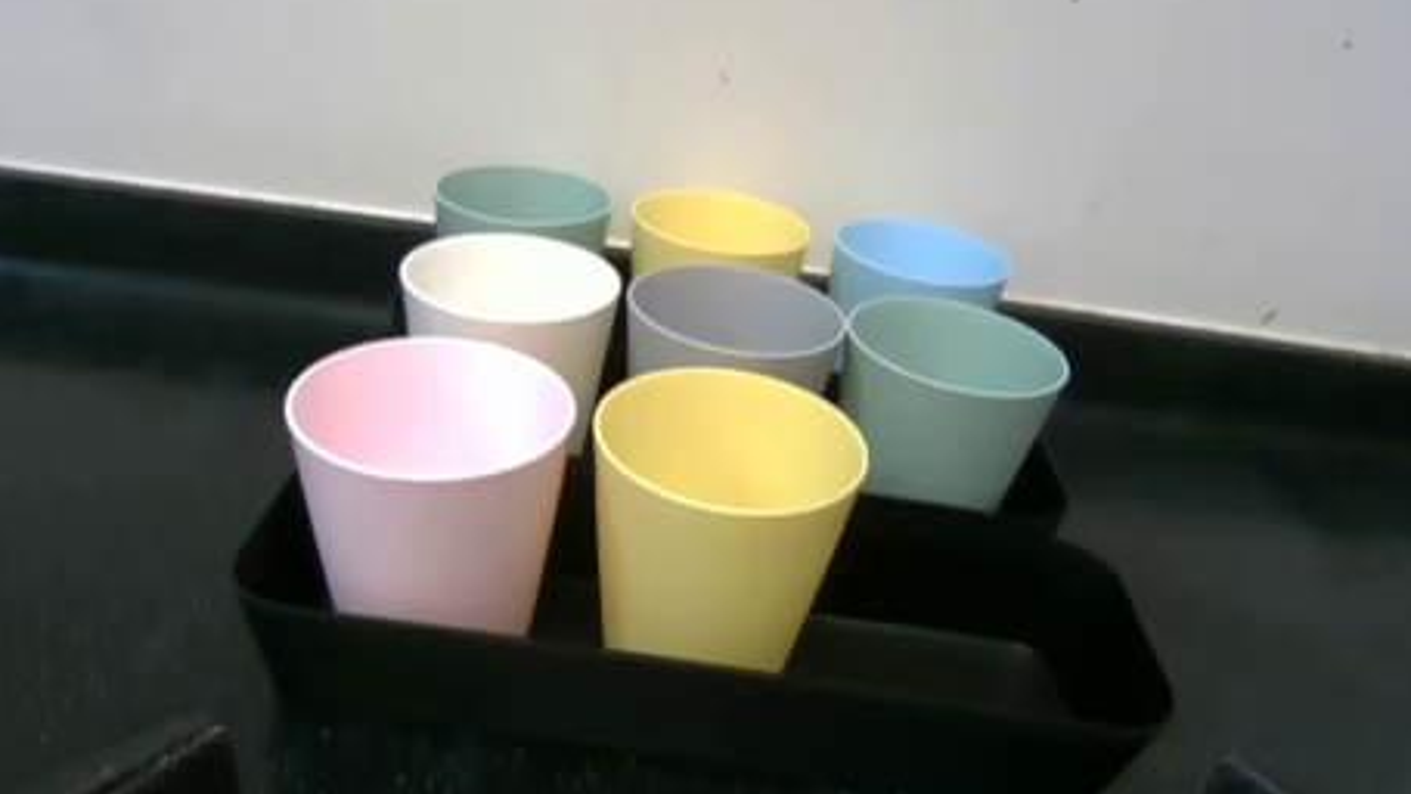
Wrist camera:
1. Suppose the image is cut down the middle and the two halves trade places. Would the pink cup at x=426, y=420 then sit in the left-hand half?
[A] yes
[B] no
[B] no
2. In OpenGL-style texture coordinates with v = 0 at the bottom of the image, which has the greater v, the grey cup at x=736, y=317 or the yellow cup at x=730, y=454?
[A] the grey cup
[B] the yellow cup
[A] the grey cup
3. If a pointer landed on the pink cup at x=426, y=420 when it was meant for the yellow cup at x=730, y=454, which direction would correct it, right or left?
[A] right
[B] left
[A] right
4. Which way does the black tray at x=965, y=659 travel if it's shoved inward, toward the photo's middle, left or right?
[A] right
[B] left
[B] left
